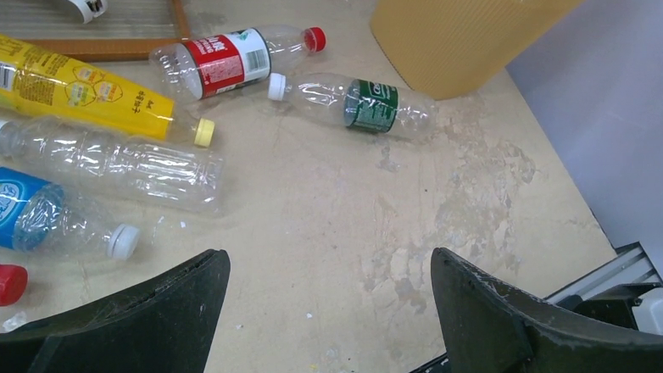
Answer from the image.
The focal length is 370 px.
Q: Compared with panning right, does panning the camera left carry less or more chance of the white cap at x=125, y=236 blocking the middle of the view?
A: More.
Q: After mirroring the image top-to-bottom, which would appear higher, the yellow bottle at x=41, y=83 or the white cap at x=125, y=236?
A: The white cap.
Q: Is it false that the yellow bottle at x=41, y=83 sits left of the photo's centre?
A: No.
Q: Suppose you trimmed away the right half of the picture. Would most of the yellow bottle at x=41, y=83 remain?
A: Yes.
